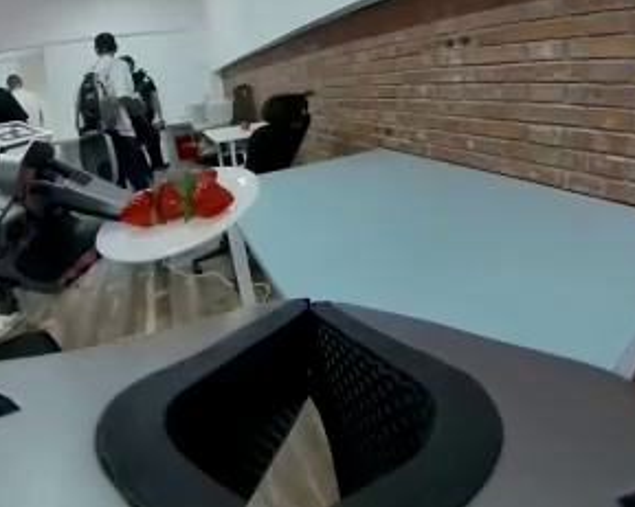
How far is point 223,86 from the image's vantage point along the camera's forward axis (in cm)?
409.0

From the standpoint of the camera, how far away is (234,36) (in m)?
2.67

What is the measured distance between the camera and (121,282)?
2019mm

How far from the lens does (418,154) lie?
4.279 feet

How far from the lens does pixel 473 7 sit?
813 mm

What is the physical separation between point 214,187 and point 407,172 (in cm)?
97.9

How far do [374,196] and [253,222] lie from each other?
0.36 meters

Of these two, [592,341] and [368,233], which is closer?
[592,341]

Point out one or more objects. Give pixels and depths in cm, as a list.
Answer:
- brick wall (596, 82): 61.9 cm

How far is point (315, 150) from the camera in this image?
2.15 meters

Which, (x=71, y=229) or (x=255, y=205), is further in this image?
(x=255, y=205)

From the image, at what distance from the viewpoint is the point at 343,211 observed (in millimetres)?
895

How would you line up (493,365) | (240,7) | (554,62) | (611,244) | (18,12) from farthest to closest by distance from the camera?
(18,12) → (240,7) → (554,62) → (611,244) → (493,365)

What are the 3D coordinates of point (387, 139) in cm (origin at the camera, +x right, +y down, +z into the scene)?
(32.9, -51.0, 144.8)

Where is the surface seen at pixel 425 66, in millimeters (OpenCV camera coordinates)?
(425, -688, 1095)

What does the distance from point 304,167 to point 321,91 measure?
79.5 centimetres

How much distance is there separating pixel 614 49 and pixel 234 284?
1.97 meters

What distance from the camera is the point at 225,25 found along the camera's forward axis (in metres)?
2.86
